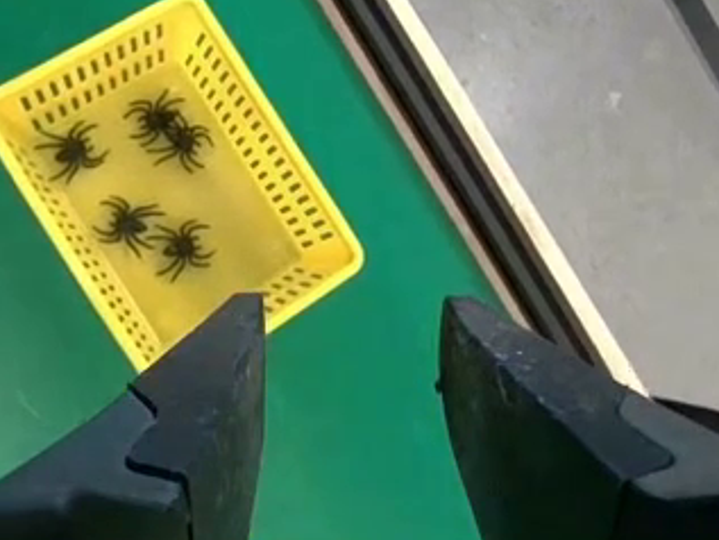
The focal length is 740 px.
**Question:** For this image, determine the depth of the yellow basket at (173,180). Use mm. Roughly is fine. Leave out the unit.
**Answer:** 371

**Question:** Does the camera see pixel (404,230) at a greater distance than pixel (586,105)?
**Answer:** no

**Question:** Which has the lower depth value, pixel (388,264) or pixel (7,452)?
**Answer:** pixel (7,452)

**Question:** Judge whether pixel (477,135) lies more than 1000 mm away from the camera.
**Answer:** no

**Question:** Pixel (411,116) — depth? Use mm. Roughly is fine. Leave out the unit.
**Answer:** 419

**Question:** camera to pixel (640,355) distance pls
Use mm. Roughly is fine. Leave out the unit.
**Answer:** 1432

